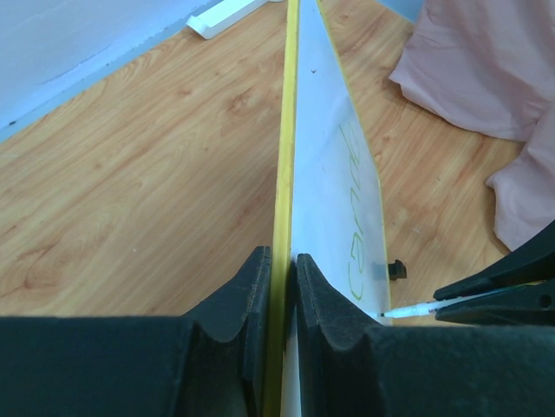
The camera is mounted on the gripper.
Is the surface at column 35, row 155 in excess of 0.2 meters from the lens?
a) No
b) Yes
b)

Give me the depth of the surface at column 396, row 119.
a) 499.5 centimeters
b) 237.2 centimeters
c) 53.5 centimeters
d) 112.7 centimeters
c)

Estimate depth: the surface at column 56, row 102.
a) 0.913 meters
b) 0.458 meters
b)

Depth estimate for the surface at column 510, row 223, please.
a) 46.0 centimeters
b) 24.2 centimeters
a)

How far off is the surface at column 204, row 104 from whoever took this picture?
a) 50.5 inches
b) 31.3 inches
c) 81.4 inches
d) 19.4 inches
d)

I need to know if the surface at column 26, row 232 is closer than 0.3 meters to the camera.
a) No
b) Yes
a)

